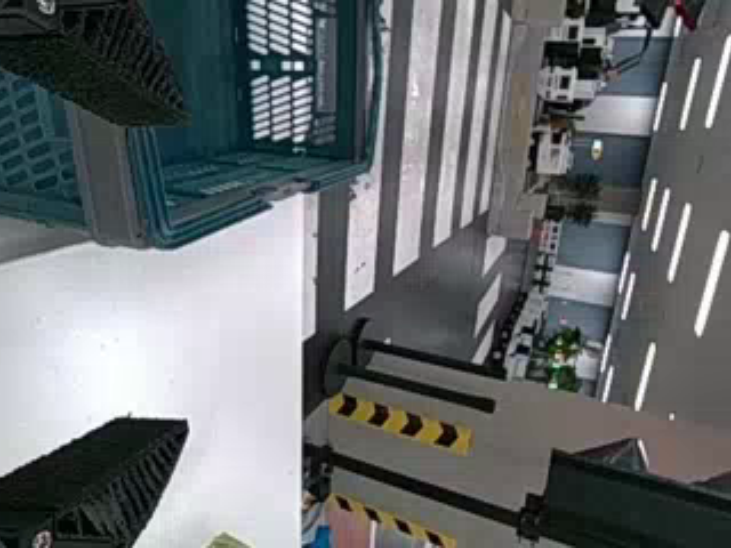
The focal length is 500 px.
Measured from the camera, the crate at (119, 181) is 0.25 metres away.
The depth of pixel (458, 266) minus the depth of pixel (37, 318) comes out to 4.95 metres.
From the viewpoint of this photo, pixel (211, 325) is 0.57 metres away.
The distance from the camera to pixel (647, 103) comes out to 12.87 metres.
